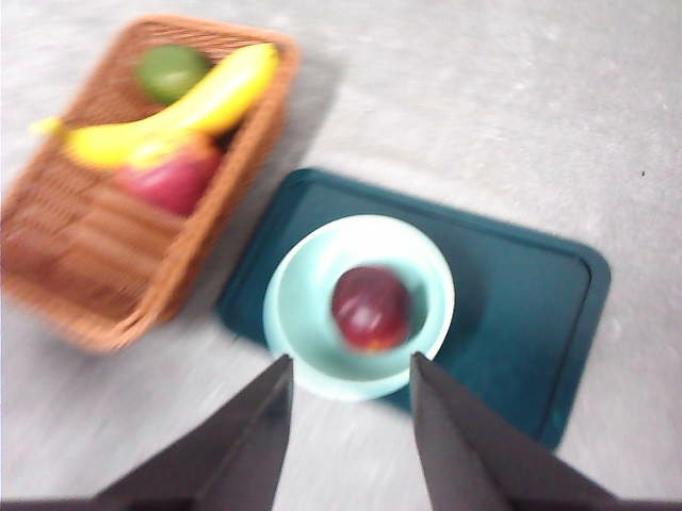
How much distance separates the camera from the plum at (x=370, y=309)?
Approximately 30.5 centimetres
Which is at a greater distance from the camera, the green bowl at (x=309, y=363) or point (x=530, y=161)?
Point (x=530, y=161)
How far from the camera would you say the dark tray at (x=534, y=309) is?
Approximately 33.8 centimetres
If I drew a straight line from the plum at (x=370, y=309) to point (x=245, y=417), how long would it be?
Approximately 21.8 centimetres
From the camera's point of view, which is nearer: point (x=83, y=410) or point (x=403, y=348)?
Point (x=403, y=348)
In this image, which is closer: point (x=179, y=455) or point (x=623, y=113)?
Point (x=179, y=455)
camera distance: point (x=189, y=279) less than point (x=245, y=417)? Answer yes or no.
No
